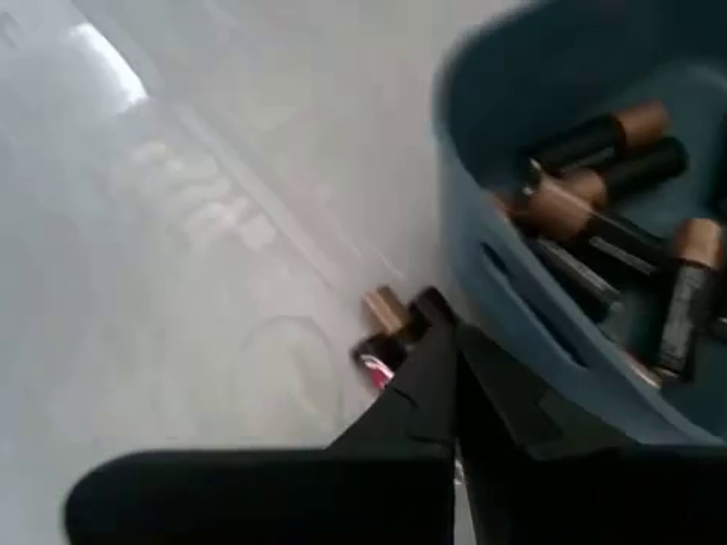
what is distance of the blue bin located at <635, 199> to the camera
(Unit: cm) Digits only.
15.9
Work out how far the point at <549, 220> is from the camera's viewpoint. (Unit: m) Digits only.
0.136
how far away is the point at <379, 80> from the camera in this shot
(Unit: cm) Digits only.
18.3
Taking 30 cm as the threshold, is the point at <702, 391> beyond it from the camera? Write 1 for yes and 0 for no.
0
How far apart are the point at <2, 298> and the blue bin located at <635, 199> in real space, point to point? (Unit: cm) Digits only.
20.0
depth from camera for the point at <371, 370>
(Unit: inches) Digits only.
5.4
